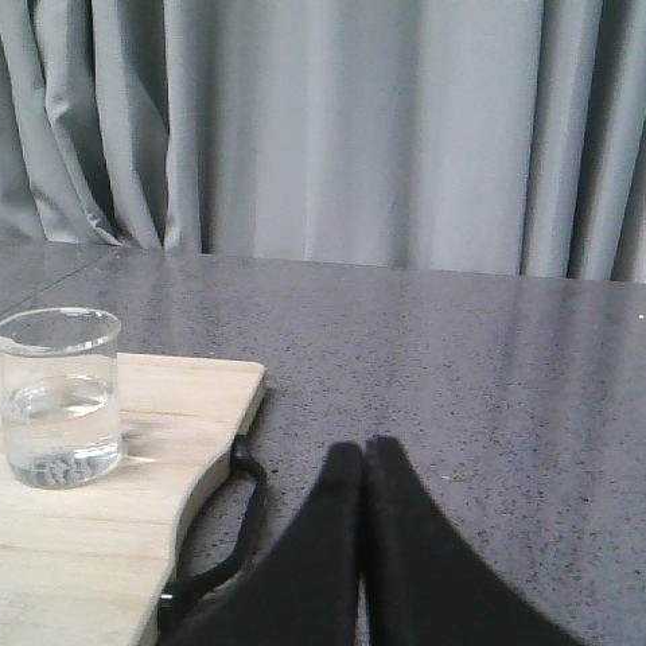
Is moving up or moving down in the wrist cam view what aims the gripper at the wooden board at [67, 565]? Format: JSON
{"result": "down"}

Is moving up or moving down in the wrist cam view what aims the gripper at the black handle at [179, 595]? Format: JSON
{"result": "down"}

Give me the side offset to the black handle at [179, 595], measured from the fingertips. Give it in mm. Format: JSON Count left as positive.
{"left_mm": 63}

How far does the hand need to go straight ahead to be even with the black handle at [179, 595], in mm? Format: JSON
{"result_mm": 76}

